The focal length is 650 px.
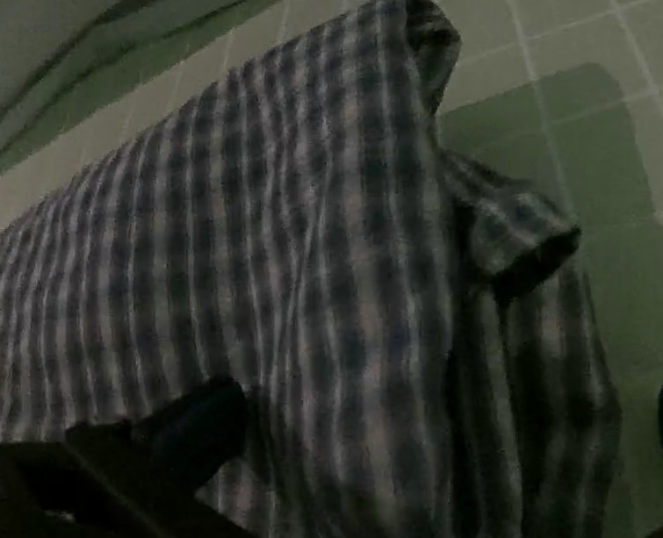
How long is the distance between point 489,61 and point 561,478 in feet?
0.521

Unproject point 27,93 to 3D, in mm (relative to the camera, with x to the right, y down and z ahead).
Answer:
(-210, -112, 399)

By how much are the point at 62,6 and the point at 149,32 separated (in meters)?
0.061

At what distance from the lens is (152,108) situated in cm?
35.2

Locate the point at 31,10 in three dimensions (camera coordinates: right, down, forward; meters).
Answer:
(-0.179, -0.141, 0.329)

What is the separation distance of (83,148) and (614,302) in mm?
322

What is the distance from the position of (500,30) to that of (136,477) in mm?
219

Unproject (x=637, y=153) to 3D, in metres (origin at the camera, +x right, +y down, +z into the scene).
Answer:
(0.093, -0.035, 0.183)

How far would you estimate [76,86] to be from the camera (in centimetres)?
42.6

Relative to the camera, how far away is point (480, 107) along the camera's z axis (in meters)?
0.225

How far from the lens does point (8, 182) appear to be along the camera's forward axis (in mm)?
427

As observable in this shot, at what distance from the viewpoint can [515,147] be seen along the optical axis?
0.209 m

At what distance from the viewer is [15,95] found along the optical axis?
0.396 m

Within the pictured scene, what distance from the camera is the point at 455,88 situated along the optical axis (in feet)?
0.779

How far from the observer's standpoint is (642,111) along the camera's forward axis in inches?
7.39

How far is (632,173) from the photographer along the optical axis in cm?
18.0
